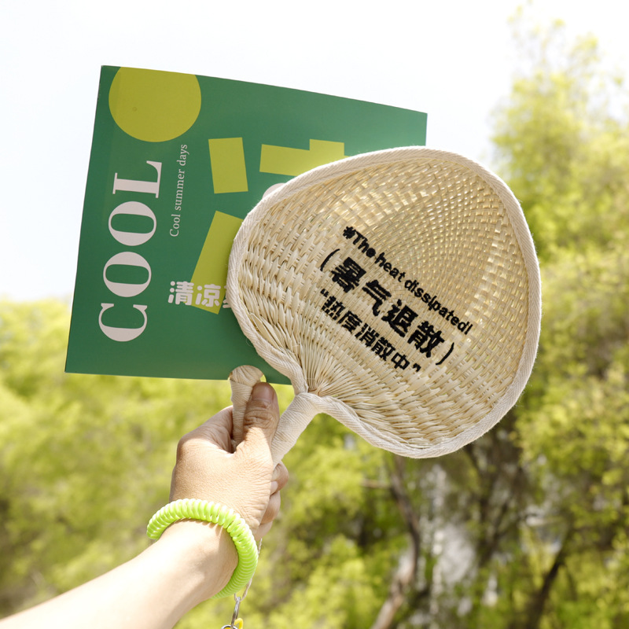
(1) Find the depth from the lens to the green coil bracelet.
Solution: 21.3 inches.
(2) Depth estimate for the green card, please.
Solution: 25.7 inches.
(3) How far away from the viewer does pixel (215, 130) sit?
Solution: 25.9 inches.
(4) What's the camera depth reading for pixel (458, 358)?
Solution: 26.0 inches.
